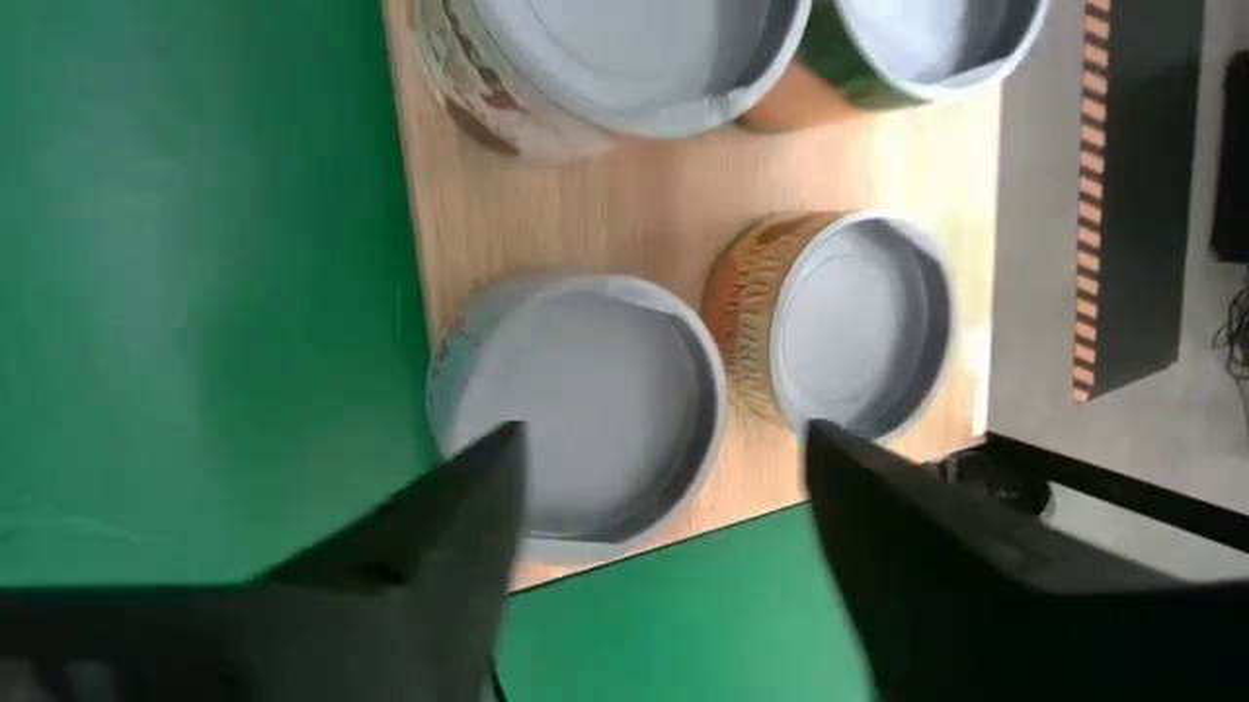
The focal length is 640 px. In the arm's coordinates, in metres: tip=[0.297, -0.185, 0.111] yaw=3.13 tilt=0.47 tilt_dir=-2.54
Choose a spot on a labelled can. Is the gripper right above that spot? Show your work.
Labelled can: at (561, 77)
Spot straight below the gripper: (599, 417)
Offset right in the picture ≈ -0.020 m
Offset up in the picture ≈ 0.062 m
Picture right, in the arm's axes = (cos(yaw), sin(yaw)) = (cos(3.13), sin(3.13)) = (-1.000, 0.012)
Picture up, in the arm's axes = (-sin(yaw), cos(yaw)) = (-0.012, -1.000)
Move = offset right * picture right + offset up * picture up = -0.020 * (-1.000, 0.012) + 0.062 * (-0.012, -1.000) = (0.019, -0.062) m
Goal = tip + move = (0.297, -0.185) + (0.019, -0.062) = (0.316, -0.247) m
Distance to move = sqrt(0.019^2 + (-0.062)^2) = 0.065 m
Lined up (within 0.02 m)? 0.065 >= 0.02, so no
